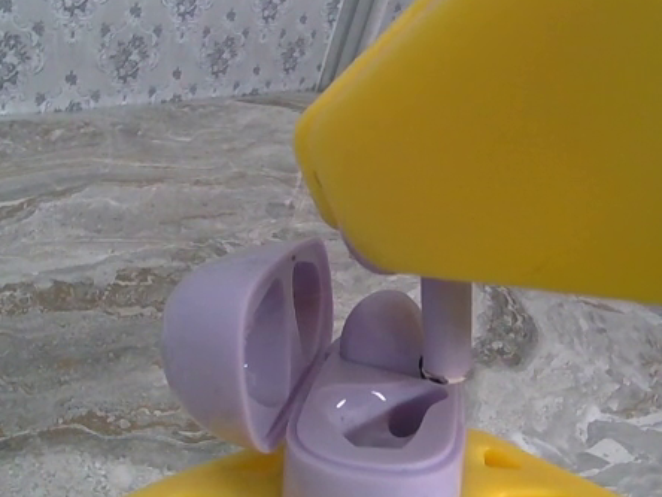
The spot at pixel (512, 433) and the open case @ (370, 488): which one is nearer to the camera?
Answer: open case @ (370, 488)
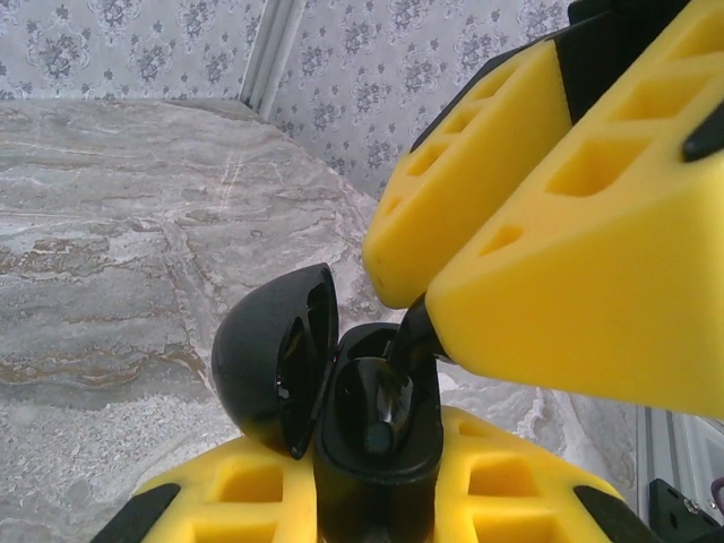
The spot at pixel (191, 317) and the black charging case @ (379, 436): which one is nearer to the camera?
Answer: black charging case @ (379, 436)
